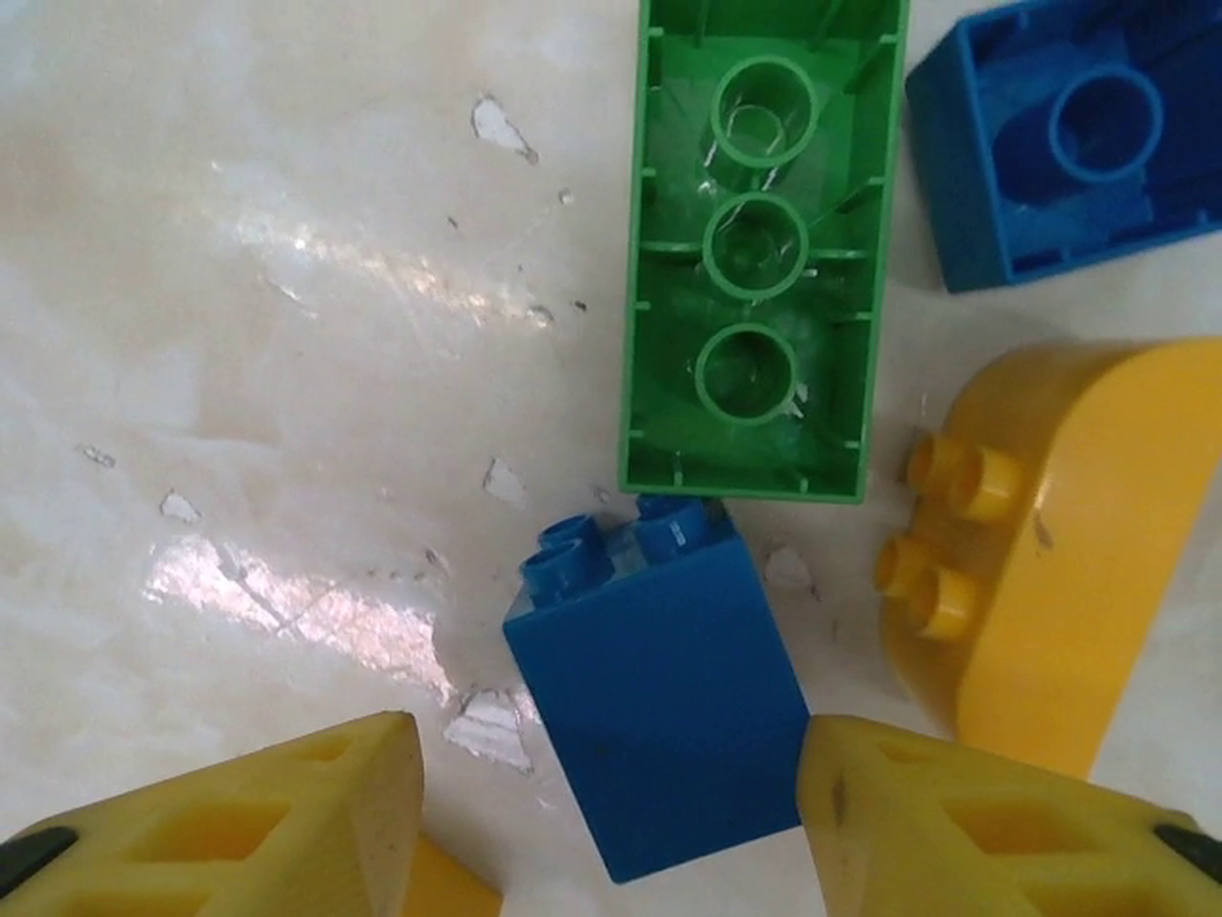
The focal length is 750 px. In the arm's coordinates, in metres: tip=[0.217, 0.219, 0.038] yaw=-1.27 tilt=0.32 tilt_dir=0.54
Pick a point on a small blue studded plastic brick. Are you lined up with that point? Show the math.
Small blue studded plastic brick: pixel (642, 639)
Going straight down, the gripper lands at: (616, 750)
Error right in the image ~ 0.003 m
Error up in the image ~ 0.018 m
Image right, in the arm's axes = (cos(yaw), sin(yaw)) = (cos(-1.27), sin(-1.27)) = (0.296, -0.955)
Image up, in the arm's axes = (-sin(yaw), cos(yaw)) = (0.955, 0.296)
Move = error right * image right + error up * image up = 0.003 * (0.296, -0.955) + 0.018 * (0.955, 0.296) = (0.018, 0.002) m
Goal = tip + move = (0.217, 0.219) + (0.018, 0.002) = (0.235, 0.221) m
Length of the move = sqrt(0.018**2 + 0.002**2) = 0.018 m
Lined up (within 0.02 m)? 0.018 < 0.02, so yes
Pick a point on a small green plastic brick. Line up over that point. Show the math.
Small green plastic brick: pixel (766, 96)
Going straight down, the gripper lands at: (616, 750)
Error right in the image ~ 0.019 m
Error up in the image ~ 0.084 m
Image right, in the arm's axes = (cos(yaw), sin(yaw)) = (cos(-1.27), sin(-1.27)) = (0.296, -0.955)
Image up, in the arm's axes = (-sin(yaw), cos(yaw)) = (0.955, 0.296)
Move = error right * image right + error up * image up = 0.019 * (0.296, -0.955) + 0.084 * (0.955, 0.296) = (0.086, 0.007) m
Goal = tip + move = (0.217, 0.219) + (0.086, 0.007) = (0.303, 0.226) m
Length of the move = sqrt(0.086**2 + 0.007**2) = 0.086 m
Lined up to begin with (within 0.02 m)? 0.086 >= 0.02, so no
